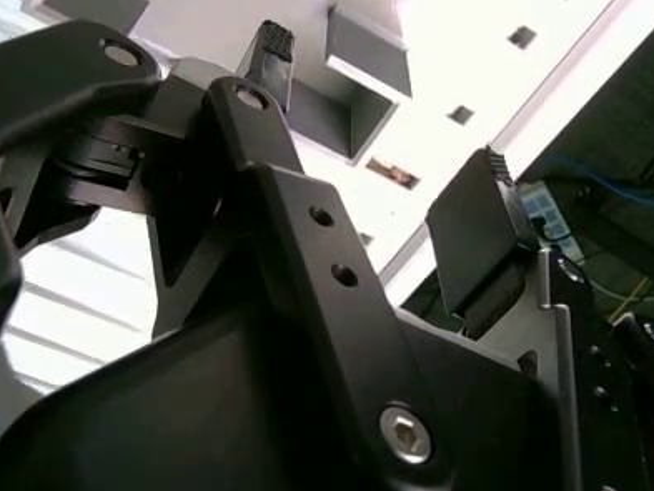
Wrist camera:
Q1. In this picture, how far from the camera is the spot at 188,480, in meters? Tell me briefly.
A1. Measured from the camera, the spot at 188,480 is 0.062 m away.

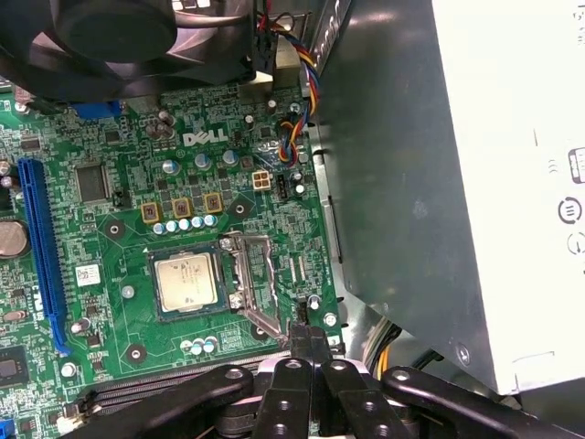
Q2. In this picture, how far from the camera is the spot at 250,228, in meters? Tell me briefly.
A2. Measured from the camera, the spot at 250,228 is 0.222 m away.

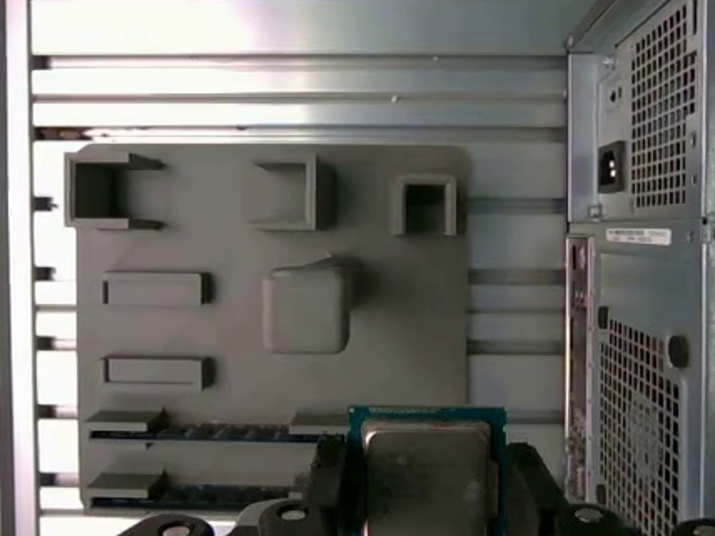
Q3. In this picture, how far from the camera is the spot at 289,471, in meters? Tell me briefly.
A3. Measured from the camera, the spot at 289,471 is 0.374 m away.

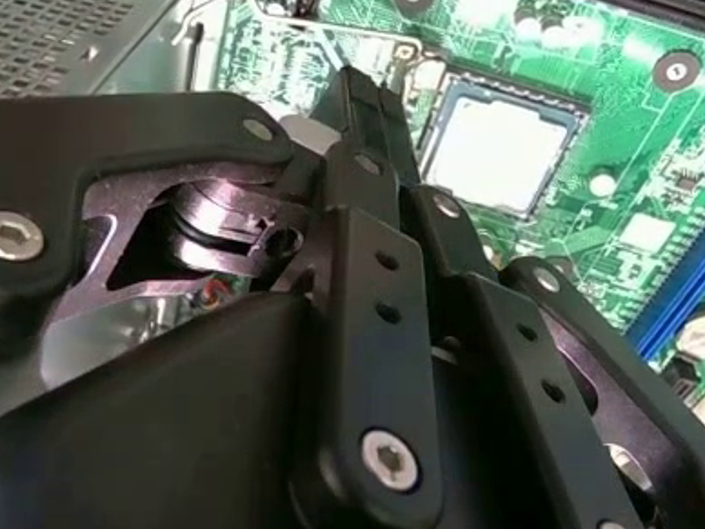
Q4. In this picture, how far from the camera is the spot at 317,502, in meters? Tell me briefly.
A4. Measured from the camera, the spot at 317,502 is 0.066 m away.

